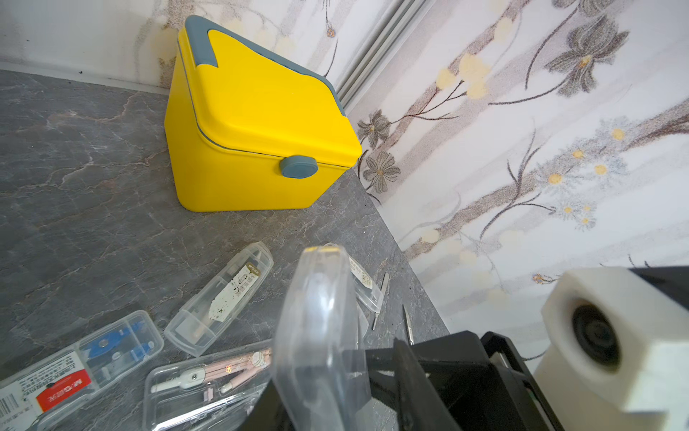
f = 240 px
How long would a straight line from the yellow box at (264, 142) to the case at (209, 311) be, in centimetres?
~17.1 centimetres

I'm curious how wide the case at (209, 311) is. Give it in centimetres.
The case at (209, 311): about 4.8 centimetres.

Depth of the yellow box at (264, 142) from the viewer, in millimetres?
I'd estimate 241 millimetres.

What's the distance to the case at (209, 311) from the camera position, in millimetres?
Looks like 246 millimetres.

